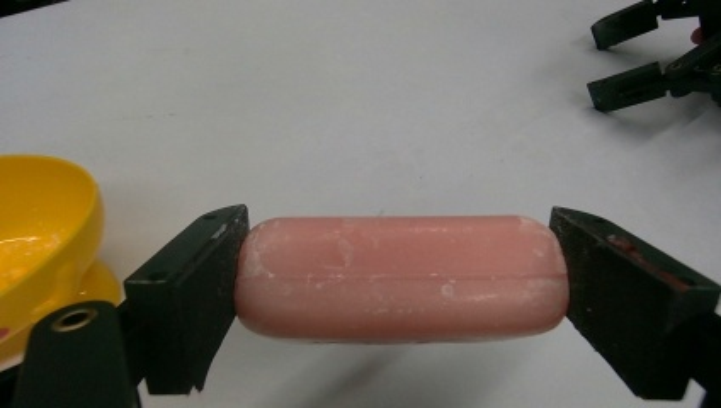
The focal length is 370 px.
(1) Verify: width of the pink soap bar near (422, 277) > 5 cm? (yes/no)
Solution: no
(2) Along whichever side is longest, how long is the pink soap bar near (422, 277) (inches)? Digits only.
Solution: 2.8
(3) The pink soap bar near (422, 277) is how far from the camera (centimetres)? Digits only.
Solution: 7.8
